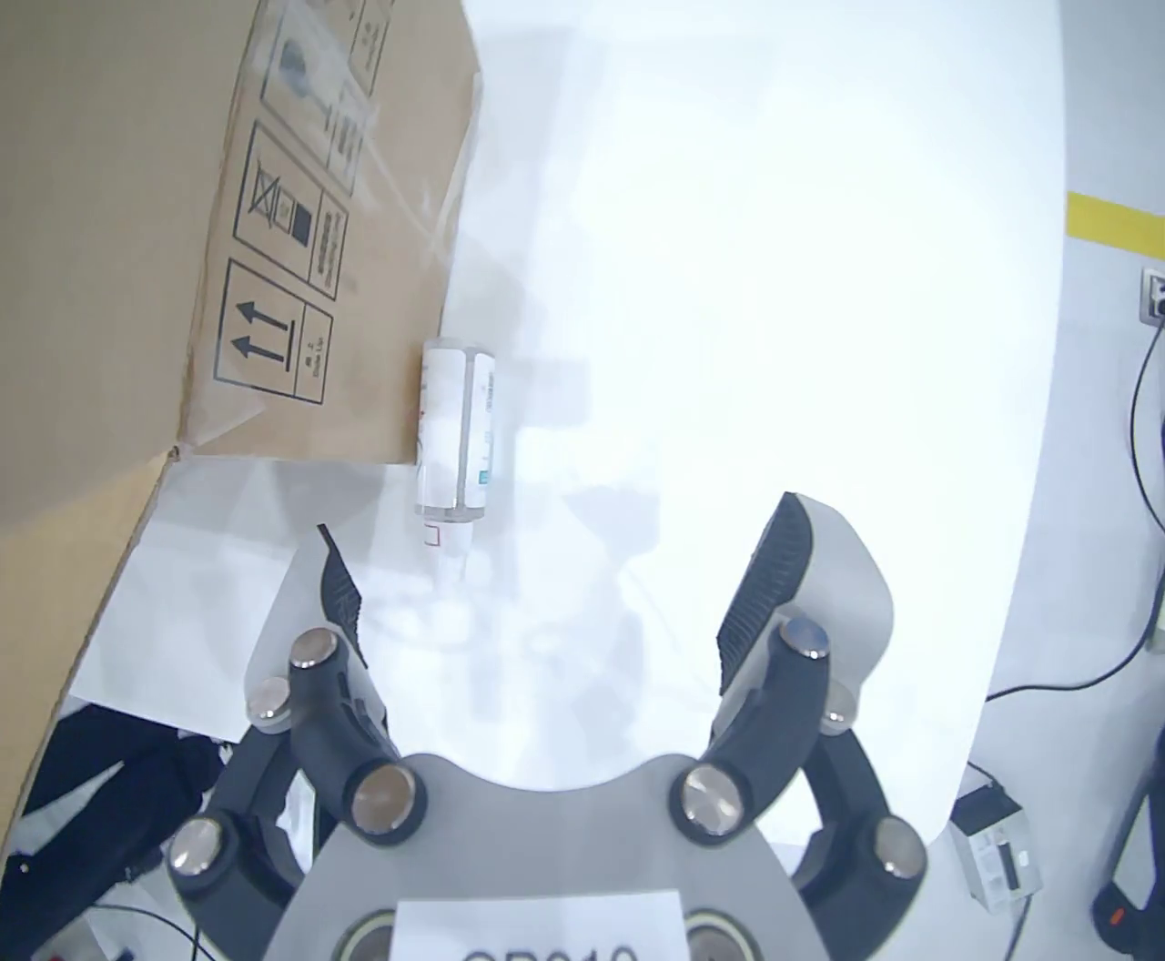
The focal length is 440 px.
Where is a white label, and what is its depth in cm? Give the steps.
Location: (455, 428)
Edges: (435, 506), (445, 349)
Size in the image = √((445 - 435)² + (506 - 349)²) = 157 px
Real size ≈ 8.3 cm
Depth = focal length × real size / size in the image = 440 × 8.3 / 157 = 23.3 cm
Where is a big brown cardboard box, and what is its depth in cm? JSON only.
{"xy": [228, 182], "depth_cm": 10.8}
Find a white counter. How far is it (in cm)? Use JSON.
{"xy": [774, 273], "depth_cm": 24.2}
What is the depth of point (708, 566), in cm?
26.2
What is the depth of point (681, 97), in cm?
23.6
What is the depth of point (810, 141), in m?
0.232
